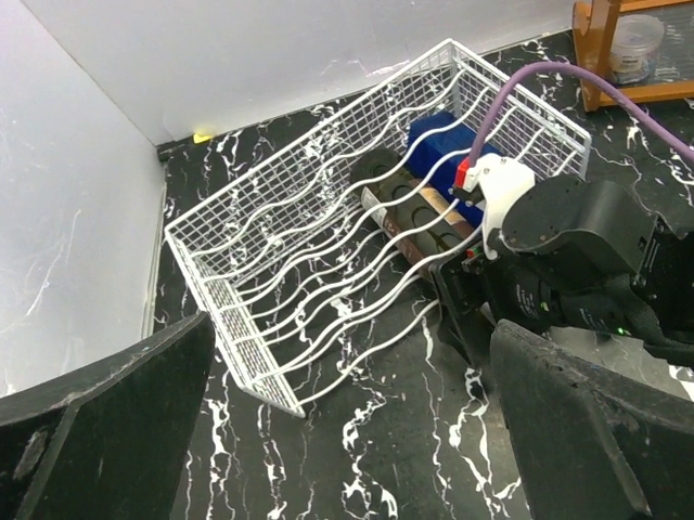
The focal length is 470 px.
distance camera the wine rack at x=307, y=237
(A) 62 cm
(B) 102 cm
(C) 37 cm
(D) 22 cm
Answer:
A
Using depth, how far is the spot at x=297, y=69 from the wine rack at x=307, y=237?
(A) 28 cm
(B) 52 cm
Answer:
A
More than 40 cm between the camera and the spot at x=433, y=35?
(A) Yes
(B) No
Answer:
A
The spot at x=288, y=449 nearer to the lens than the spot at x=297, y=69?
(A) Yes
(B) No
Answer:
A
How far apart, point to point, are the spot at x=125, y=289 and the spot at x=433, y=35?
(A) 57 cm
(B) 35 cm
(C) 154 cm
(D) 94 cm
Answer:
A
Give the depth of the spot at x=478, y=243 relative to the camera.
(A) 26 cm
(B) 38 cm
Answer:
B
